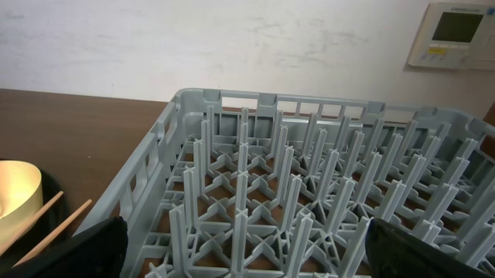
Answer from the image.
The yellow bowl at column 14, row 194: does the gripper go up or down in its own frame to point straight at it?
down
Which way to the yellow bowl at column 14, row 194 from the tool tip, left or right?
left
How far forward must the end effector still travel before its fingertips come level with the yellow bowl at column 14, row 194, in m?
0.174 m
